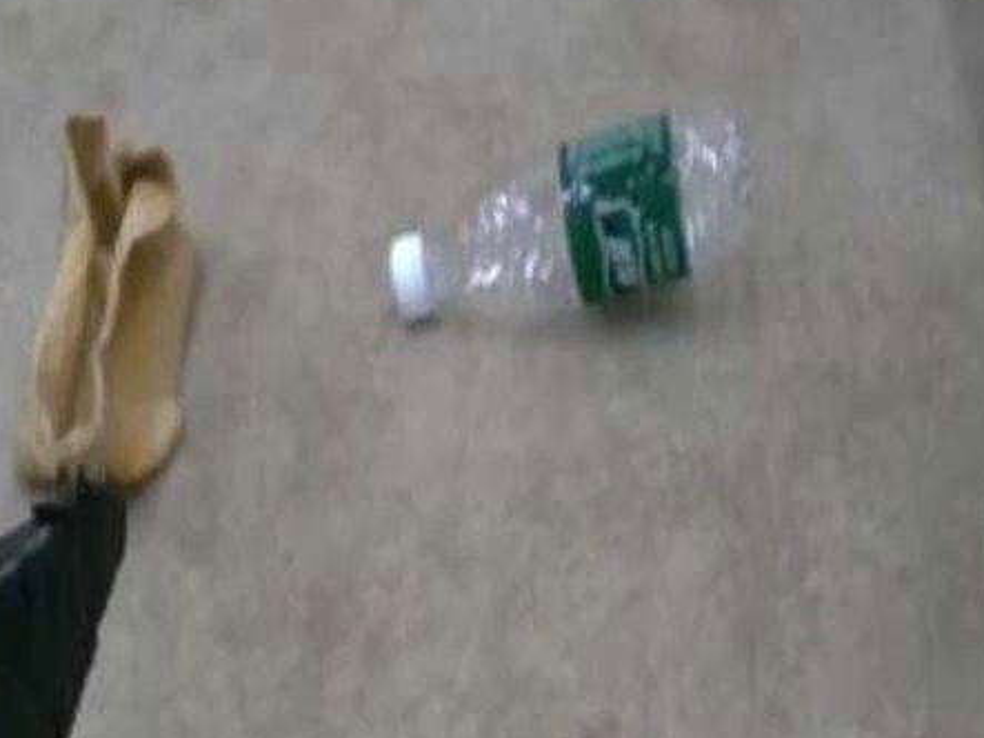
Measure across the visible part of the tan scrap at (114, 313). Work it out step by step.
Actual size ≈ 7.0 cm
Edge pixels: (48, 303), (193, 325)
Size in pixels = √((193 - 48)² + (325 - 303)²) = 147 px
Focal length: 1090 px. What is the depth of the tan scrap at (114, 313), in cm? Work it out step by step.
Depth = focal length · actual size / size in pixels = 1090 · 7.0 / 147 = 51.9 cm
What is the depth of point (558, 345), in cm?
53.9
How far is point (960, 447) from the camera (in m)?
0.475
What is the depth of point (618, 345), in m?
0.535
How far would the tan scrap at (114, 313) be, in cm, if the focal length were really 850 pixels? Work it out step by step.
Depth = focal length · actual size / size in pixels = 850 · 7.0 / 147 = 40.5 cm
